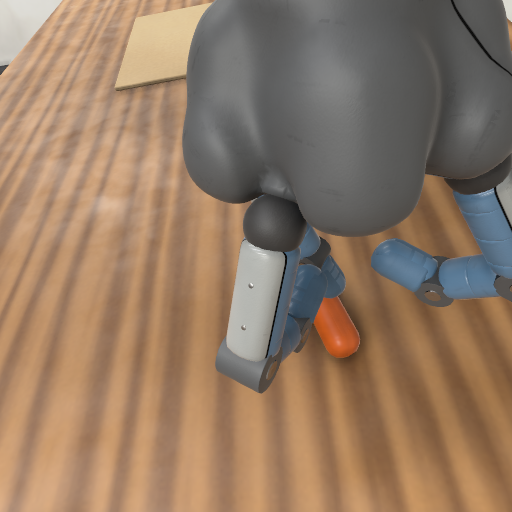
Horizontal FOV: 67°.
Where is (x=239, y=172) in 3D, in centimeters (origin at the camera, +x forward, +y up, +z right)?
(13.2, 2.9, -0.6)

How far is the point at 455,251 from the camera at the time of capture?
0.344 meters

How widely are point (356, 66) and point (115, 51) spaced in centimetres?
78.1

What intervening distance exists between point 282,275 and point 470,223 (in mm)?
83

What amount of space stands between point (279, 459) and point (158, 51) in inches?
27.06

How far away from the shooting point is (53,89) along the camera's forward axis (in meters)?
0.673

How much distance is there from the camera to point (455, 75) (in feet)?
0.393

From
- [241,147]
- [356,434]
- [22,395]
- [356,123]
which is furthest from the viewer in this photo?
[22,395]

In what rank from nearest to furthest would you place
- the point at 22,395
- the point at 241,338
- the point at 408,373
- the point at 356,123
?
the point at 356,123, the point at 241,338, the point at 408,373, the point at 22,395

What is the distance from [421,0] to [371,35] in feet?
0.071

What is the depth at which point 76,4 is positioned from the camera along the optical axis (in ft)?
3.138

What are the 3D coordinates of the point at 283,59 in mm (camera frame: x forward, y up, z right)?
(113, 58, 8)

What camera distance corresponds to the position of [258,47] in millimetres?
120

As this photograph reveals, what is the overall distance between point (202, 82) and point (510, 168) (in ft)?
0.375

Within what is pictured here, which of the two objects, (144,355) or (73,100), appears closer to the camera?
(144,355)

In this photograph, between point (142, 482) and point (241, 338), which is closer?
point (241, 338)

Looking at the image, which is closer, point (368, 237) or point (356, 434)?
point (356, 434)

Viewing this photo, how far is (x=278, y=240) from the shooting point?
0.133 metres

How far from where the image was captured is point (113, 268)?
0.391 m

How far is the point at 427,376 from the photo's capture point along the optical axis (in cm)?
28.0

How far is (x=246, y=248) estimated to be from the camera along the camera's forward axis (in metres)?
0.140

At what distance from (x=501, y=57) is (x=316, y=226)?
7.8 centimetres

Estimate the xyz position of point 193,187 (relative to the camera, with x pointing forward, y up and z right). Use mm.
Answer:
(452, 80, -73)
